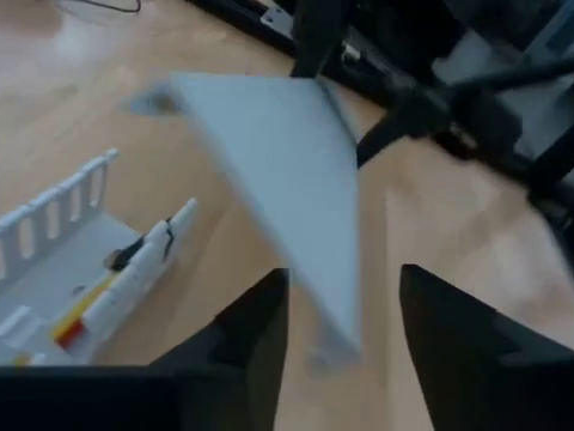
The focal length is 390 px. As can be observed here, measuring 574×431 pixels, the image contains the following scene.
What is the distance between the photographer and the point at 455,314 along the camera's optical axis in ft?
0.240

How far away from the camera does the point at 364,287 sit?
26.9 cm

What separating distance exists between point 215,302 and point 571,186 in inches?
23.02

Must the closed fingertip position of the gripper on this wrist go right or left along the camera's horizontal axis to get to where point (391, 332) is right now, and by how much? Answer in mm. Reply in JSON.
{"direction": "right", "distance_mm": 54}

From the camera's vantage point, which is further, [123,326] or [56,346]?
[123,326]

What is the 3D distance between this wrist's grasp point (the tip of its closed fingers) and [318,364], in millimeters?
121

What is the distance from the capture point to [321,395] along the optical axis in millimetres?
201

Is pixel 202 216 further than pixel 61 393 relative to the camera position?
Yes

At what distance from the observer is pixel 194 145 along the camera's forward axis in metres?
0.297

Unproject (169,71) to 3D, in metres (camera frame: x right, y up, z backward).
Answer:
(-0.105, 0.129, -0.353)

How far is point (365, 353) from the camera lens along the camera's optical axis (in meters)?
0.230

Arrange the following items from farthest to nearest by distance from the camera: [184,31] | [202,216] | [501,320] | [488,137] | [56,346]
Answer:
[184,31] → [202,216] → [488,137] → [56,346] → [501,320]

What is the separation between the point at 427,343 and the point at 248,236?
0.183 metres

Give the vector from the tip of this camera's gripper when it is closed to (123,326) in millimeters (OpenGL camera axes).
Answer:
(-92, -32, -76)

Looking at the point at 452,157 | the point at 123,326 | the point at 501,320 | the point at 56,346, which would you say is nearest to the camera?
the point at 501,320

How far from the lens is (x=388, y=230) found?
0.328m

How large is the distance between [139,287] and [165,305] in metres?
0.031

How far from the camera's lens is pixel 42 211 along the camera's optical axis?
0.163 meters

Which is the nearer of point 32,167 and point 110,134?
point 32,167

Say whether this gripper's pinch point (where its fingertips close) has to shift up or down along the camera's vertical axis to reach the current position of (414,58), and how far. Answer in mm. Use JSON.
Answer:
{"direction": "up", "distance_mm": 114}

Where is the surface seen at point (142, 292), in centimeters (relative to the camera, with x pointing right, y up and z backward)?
(-6.8, -3.7, -18.7)

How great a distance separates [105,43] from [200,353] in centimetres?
35.8

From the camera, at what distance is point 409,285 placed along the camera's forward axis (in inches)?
3.63

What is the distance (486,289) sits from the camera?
33.1cm

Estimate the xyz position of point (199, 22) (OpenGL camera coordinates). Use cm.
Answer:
(-10.1, 22.3, -45.2)

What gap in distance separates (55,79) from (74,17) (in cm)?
10.3

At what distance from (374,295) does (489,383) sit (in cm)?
21.3
